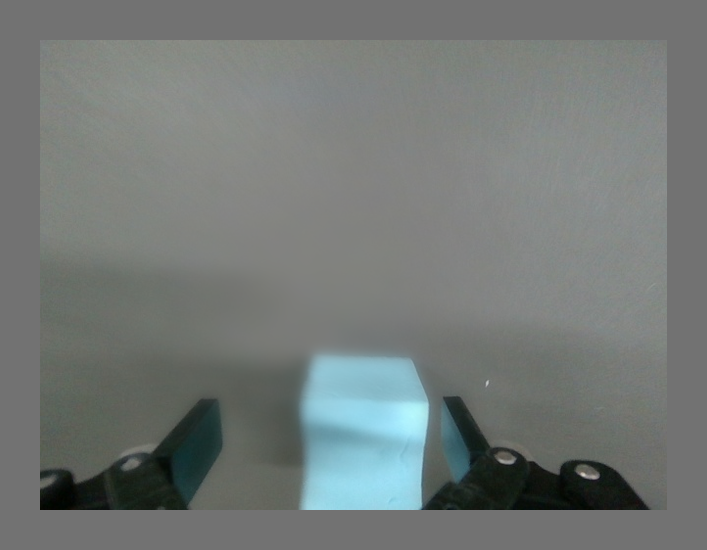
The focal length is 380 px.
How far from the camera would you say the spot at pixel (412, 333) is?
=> 22.7 cm
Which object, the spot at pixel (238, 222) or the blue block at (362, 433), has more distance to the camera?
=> the spot at pixel (238, 222)
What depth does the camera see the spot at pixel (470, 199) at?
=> 21.7 cm
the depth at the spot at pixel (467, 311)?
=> 22.6 cm
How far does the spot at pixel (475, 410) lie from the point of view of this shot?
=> 23.4 cm
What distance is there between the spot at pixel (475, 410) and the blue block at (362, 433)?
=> 9.0 cm
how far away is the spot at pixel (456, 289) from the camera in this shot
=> 22.4 cm
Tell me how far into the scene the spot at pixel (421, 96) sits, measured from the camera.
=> 20.7 cm
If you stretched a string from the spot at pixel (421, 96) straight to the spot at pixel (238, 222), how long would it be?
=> 12.3 cm
